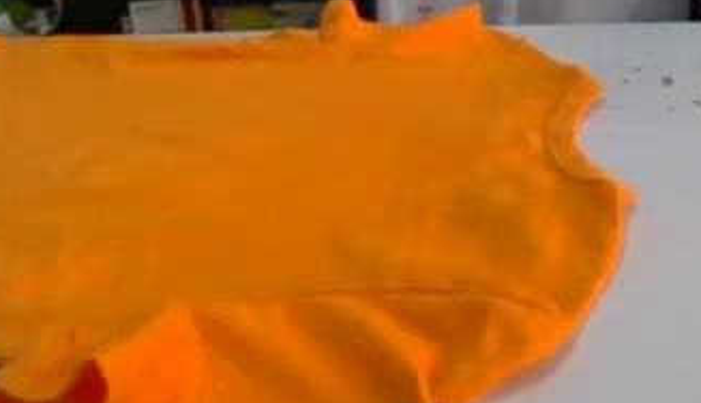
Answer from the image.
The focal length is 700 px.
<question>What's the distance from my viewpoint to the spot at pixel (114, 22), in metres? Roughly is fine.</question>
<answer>That's 2.01m.</answer>
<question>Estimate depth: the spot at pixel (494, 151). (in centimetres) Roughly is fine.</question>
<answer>Roughly 39cm from the viewpoint.</answer>
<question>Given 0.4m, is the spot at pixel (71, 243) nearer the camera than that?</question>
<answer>yes</answer>
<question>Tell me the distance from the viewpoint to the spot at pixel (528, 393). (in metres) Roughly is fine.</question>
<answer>0.24m, roughly.</answer>
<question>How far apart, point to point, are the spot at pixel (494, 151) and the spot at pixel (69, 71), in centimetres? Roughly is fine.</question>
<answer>I'd say 36cm.</answer>
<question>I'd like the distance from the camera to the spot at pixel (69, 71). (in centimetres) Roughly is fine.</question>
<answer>Close to 57cm.</answer>
